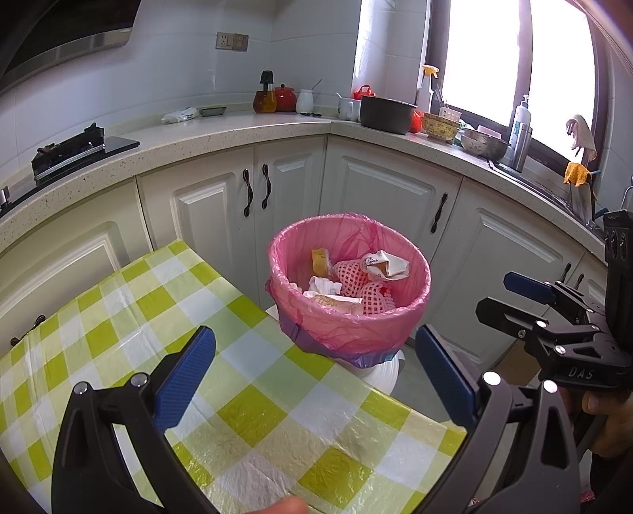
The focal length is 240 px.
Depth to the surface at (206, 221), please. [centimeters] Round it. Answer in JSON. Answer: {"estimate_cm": 53}
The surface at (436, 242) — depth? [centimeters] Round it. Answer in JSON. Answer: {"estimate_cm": 68}
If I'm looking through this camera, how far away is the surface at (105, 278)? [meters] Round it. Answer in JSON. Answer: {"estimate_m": 0.34}
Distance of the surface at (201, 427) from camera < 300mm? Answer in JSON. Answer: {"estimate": true}
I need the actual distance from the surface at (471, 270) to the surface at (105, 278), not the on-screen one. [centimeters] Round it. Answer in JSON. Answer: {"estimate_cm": 92}
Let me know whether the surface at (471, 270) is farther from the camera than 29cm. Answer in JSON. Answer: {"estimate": true}
